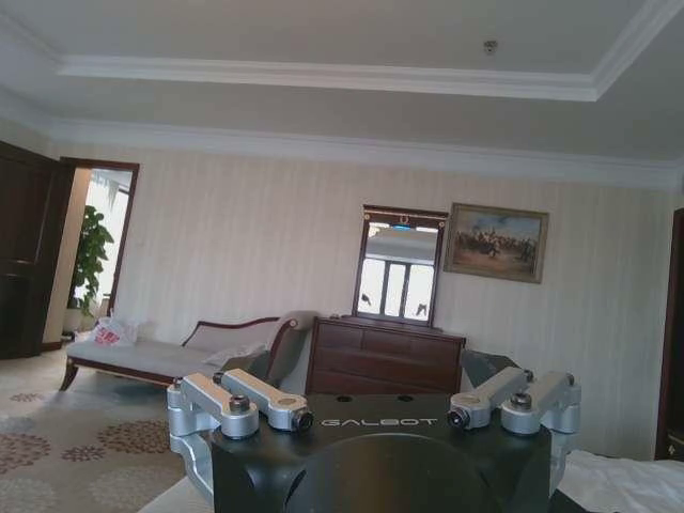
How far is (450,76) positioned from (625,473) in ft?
7.76

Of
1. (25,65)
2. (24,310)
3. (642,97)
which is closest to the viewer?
(642,97)

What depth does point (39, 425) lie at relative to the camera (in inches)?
101.66

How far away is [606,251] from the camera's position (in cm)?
342.3

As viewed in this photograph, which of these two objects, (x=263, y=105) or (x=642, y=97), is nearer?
(x=642, y=97)

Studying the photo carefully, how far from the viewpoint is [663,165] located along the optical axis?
11.209ft

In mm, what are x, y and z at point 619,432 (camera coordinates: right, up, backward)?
(2159, -1339, -3267)

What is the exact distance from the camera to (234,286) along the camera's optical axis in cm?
389.4

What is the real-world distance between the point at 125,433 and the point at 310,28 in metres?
2.76

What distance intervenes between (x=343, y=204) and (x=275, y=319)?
3.916ft

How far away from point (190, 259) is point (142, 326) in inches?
31.20

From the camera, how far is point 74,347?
3250 millimetres

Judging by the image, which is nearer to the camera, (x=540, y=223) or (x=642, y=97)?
(x=642, y=97)

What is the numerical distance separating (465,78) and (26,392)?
3856mm

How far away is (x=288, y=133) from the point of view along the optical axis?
3.88 m

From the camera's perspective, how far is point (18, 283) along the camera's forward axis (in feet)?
13.07

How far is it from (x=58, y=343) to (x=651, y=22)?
219.24 inches

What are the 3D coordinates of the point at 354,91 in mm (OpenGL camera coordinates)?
(75, 1187, -2932)

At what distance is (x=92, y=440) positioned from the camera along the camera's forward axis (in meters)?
2.50

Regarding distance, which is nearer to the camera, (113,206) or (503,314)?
(503,314)

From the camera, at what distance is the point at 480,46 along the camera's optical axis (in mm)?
2448

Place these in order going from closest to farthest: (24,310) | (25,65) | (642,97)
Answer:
(642,97), (25,65), (24,310)

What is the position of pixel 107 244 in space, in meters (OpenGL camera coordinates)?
(-2.630, 0.191, -4.666)
